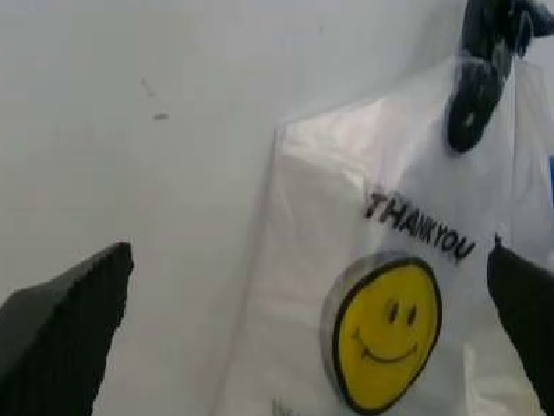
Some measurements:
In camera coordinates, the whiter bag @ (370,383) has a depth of 16 in.
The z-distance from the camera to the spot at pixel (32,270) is 15 in.
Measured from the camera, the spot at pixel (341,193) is 15 in away.
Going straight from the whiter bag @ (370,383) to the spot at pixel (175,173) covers 9 in.
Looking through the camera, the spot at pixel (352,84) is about 16 in away.
